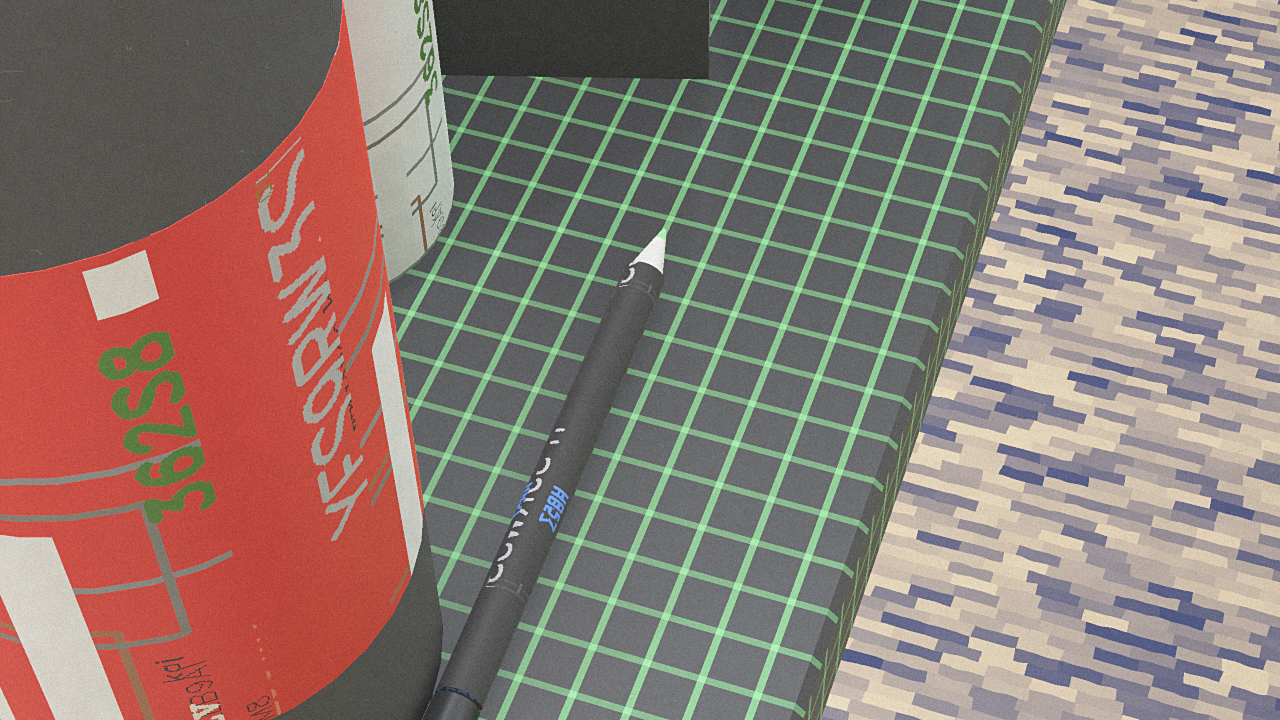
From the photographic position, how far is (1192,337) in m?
1.669

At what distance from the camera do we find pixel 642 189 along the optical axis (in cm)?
48.6

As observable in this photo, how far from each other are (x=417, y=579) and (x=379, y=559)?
25 mm

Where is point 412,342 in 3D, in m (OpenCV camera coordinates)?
(-0.047, -0.004, 0.460)

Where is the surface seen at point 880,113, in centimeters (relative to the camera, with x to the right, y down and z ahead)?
(5.4, -5.6, 50.0)

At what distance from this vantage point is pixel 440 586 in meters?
0.422

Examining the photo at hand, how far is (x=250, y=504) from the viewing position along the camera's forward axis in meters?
0.318

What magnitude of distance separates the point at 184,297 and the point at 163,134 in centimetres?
2.7

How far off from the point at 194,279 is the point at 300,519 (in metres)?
0.060

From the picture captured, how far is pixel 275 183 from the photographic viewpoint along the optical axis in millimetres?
282

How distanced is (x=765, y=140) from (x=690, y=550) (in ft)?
0.366

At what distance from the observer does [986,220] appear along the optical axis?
1.655 feet

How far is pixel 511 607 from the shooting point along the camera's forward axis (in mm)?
409

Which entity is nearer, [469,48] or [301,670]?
[301,670]

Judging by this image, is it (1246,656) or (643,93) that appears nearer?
(643,93)

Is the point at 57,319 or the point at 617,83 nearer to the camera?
the point at 57,319

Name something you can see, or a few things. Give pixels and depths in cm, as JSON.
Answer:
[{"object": "pen", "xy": [549, 492], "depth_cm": 42.4}]

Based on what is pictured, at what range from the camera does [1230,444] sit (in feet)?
5.267
